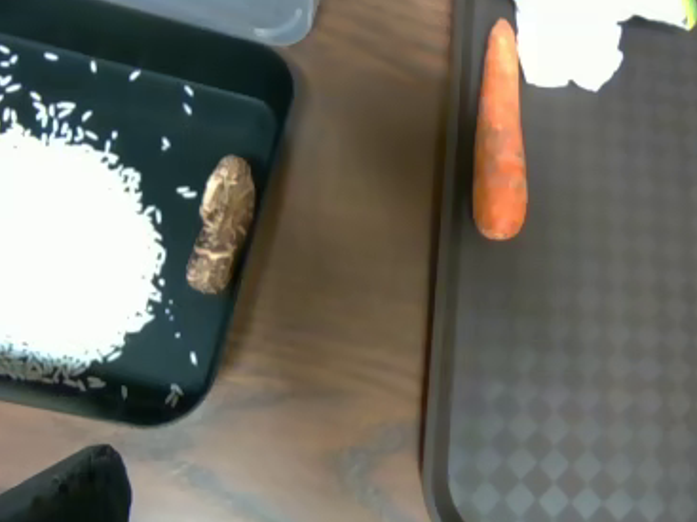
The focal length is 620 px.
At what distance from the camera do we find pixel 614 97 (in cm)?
36.1

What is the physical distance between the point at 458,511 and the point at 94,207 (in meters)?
0.234

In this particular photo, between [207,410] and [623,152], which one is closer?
[207,410]

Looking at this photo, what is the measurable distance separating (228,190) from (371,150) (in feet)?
0.288

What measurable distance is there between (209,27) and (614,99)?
0.241 m

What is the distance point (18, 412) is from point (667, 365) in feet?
1.064

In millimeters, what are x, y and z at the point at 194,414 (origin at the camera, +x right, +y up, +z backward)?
(-71, -72, -301)

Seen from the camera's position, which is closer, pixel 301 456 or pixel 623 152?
pixel 301 456

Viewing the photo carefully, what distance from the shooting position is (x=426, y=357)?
0.314 metres

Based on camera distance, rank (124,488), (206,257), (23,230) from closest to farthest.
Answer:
1. (124,488)
2. (206,257)
3. (23,230)

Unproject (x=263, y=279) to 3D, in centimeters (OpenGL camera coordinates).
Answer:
(-4.2, -1.0, -31.9)

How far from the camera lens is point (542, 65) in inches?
14.07

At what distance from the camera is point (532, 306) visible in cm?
32.4

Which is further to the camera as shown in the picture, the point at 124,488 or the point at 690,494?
the point at 690,494

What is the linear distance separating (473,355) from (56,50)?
0.273m

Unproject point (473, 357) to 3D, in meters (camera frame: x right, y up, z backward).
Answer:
(0.065, -0.050, -0.315)

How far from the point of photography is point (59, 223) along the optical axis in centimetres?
31.9

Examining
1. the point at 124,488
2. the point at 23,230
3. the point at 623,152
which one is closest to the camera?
the point at 124,488

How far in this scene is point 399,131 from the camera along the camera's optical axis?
1.133 ft

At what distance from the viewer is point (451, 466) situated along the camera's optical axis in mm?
301

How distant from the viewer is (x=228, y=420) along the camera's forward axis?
0.301 meters

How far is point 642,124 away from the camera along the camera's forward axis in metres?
0.358
